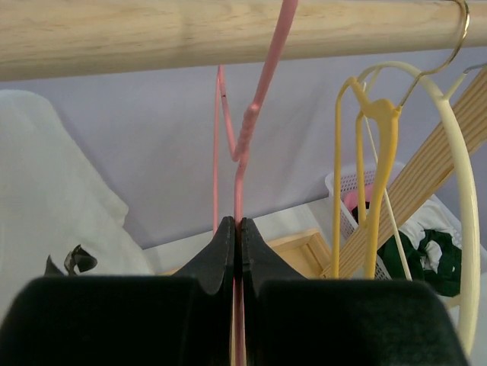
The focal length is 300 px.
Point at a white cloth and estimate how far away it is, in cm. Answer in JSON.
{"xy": [58, 206], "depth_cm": 30.8}
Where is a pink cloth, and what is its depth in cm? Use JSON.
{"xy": [351, 200], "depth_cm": 75.7}
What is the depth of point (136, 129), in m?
0.425
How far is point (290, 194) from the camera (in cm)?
74.9
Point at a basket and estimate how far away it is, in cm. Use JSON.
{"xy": [348, 225], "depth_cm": 66.3}
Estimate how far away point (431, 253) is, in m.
0.626
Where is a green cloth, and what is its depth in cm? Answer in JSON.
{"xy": [445, 281], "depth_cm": 55.6}
